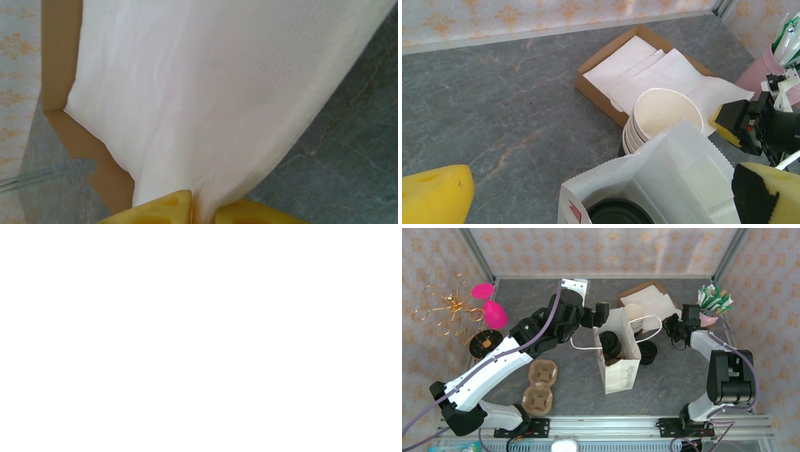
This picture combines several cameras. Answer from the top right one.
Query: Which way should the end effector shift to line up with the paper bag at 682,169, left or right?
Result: Right.
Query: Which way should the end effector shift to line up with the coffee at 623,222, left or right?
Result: Right.
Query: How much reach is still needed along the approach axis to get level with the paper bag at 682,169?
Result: Approximately 11.3 centimetres.
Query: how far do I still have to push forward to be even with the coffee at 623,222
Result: Roughly 11.1 centimetres.
